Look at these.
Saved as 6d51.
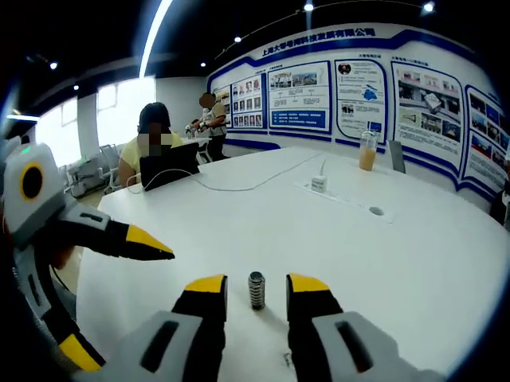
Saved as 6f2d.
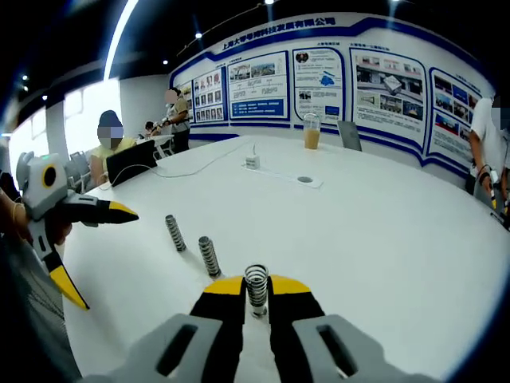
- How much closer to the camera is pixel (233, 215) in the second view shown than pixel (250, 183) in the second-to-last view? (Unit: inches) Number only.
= 7.9
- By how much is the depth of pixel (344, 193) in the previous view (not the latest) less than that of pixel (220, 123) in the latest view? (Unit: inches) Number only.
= 100.2
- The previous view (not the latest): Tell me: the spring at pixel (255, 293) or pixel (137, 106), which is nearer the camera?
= spring at pixel (255, 293)
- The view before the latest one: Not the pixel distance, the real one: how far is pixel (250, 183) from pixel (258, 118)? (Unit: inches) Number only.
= 111.5
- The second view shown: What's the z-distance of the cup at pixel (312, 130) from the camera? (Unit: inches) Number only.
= 27.7
